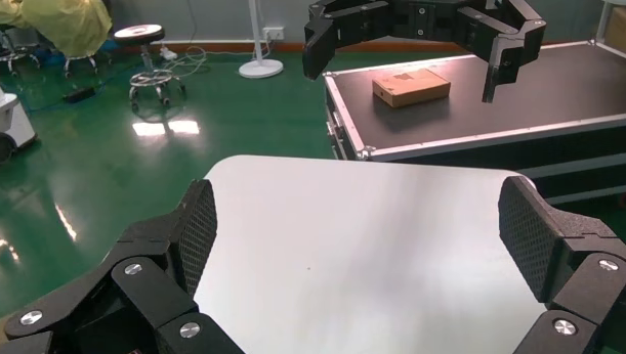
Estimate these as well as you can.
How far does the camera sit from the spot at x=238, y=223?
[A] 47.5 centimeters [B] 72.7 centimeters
[B]
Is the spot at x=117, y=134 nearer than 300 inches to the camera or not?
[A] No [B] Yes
[B]
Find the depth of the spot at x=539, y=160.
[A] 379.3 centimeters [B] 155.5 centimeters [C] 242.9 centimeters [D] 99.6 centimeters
[B]
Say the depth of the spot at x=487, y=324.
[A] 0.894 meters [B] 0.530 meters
[B]
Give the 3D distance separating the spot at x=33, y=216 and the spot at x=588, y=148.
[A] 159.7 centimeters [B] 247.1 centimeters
[B]
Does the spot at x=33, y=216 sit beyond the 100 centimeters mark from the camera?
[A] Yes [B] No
[A]
